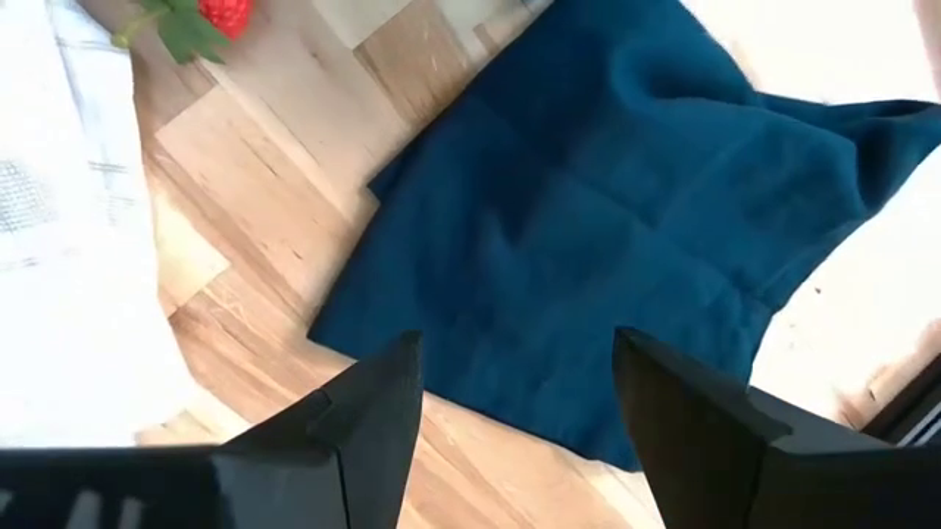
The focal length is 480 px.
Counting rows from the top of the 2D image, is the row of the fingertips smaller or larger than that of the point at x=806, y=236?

larger

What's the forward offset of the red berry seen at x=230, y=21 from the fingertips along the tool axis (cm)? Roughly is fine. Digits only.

7

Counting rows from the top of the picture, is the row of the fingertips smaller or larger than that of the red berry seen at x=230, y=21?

larger

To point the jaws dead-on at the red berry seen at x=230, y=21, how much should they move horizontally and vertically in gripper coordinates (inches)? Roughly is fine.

left: 3 / up: 3

